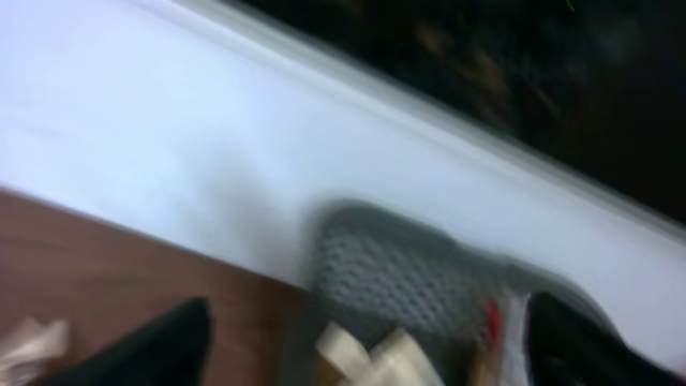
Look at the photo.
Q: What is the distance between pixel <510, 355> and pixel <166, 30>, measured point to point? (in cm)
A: 56.6 cm
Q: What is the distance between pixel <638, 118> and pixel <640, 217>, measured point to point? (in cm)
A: 15.4 cm
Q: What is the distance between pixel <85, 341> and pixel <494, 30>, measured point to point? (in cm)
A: 61.5 cm
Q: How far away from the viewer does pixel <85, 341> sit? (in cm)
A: 42.9 cm
